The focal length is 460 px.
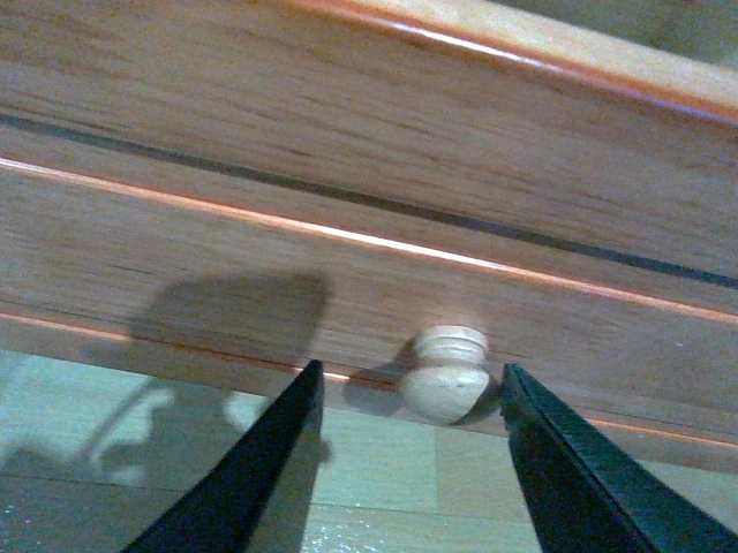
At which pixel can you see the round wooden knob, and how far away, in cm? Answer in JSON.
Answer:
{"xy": [449, 378], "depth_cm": 9.1}

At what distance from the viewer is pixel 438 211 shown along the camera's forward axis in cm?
7.2

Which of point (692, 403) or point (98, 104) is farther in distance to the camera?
point (692, 403)

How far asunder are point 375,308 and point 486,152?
0.04 m

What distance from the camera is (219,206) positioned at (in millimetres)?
77

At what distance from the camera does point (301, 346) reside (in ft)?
0.38

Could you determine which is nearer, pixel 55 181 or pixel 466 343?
pixel 55 181

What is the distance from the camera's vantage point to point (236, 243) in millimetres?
84

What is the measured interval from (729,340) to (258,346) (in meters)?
0.11

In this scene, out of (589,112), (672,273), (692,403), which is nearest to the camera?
(589,112)

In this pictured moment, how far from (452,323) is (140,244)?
0.06 m

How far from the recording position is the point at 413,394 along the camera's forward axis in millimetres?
95

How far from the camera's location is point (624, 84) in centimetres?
5.4

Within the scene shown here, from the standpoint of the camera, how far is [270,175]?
70 mm

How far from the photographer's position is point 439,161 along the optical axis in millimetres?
64

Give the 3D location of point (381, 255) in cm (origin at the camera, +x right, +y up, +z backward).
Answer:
(0.2, 0.5, -8.2)

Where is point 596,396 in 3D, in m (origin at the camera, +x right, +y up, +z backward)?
(0.062, -0.031, -0.124)

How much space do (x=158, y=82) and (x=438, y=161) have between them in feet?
0.13
